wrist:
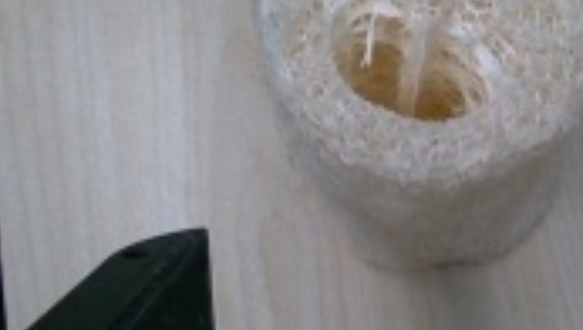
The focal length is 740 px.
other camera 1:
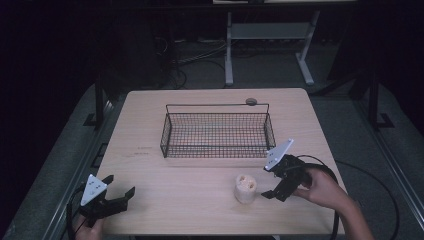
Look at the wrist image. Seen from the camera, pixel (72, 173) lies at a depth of 20.4 cm.
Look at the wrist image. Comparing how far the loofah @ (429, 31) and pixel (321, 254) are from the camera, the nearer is the loofah @ (429, 31).
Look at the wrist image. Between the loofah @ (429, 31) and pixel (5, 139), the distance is 13.8 cm.
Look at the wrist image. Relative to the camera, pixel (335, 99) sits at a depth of 11.1 cm.
